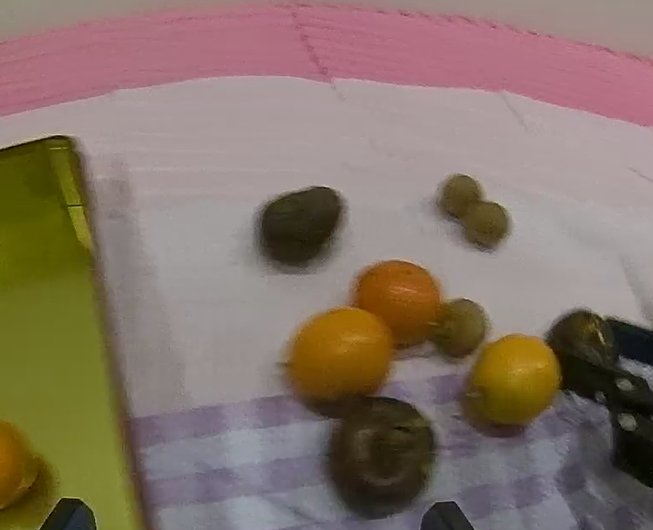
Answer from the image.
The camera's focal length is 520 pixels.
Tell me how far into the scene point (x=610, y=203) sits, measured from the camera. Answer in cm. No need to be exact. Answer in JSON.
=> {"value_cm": 34}
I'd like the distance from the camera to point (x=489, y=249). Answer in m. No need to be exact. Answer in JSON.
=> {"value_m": 0.28}
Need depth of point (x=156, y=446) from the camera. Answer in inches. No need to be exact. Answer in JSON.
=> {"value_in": 7}
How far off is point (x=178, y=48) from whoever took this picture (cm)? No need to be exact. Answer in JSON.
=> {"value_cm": 39}
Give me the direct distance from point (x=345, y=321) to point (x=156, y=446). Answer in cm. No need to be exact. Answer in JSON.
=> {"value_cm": 9}
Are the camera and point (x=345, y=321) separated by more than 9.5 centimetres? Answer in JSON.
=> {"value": true}
